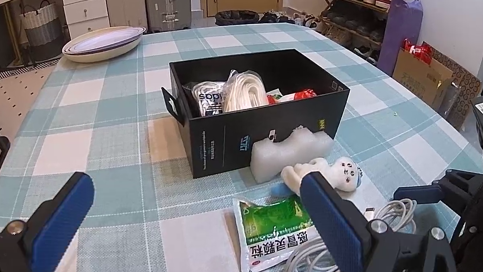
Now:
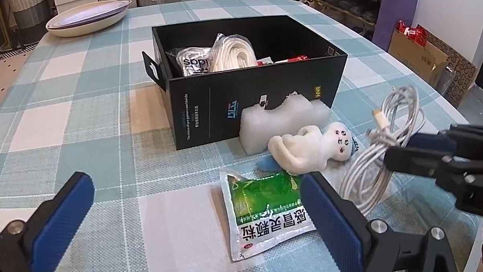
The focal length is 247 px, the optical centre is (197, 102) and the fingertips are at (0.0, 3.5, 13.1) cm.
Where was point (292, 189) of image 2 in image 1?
[296, 214]
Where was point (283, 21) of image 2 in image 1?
[291, 55]
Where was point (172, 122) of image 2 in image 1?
[190, 154]
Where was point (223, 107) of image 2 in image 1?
[236, 141]
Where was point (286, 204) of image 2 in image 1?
[290, 227]
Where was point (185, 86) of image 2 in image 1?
[203, 124]
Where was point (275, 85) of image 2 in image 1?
[282, 120]
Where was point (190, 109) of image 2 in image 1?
[207, 143]
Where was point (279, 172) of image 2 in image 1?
[285, 199]
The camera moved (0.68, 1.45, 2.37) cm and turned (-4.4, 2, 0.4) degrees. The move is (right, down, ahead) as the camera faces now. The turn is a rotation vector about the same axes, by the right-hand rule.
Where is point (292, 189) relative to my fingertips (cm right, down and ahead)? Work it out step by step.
Same point in image 1: (296, 214)
Lens distortion: too large to triangulate
Depth: about 16.8 cm
Right of the camera: about 7.2 cm
Down from the camera: about 6.6 cm
Offset = (right, down, depth) - fingertips = (7.2, 6.6, 16.8) - (0.0, 3.5, 13.1) = (7.2, 3.1, 3.7) cm
Would the fingertips close on that exact spot? no
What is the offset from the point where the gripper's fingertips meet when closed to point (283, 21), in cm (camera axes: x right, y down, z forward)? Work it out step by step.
Same point in image 1: (291, 55)
Lens distortion: too large to triangulate
Depth: about 30.2 cm
Right of the camera: about 11.5 cm
Down from the camera: about -10.7 cm
Offset = (right, down, depth) - fingertips = (11.5, -10.7, 30.2) - (0.0, 3.5, 13.1) = (11.5, -14.2, 17.1) cm
Would the fingertips close on that exact spot? no
